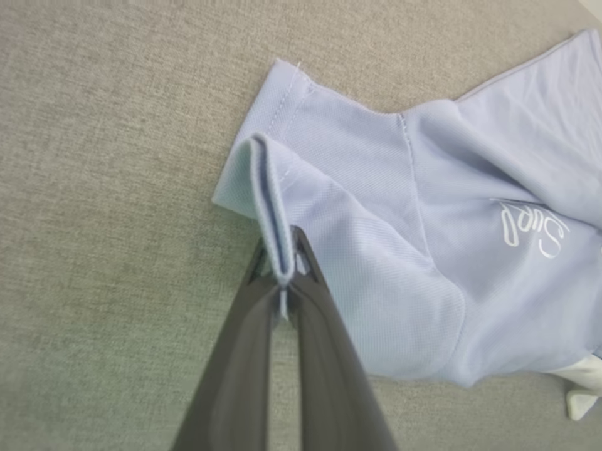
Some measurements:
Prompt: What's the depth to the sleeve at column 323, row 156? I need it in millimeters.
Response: Depth: 143 millimeters.

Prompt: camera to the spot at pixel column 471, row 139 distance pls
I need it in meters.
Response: About 0.169 meters from the camera.

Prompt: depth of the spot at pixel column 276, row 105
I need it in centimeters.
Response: Its depth is about 13.1 centimeters.

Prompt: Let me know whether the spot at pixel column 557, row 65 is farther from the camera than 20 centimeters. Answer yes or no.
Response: Yes.

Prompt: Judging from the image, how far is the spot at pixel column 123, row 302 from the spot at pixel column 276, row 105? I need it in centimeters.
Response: Straight line: 10.0 centimeters.

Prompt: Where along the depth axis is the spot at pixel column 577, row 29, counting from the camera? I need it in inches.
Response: It's 10.7 inches away.

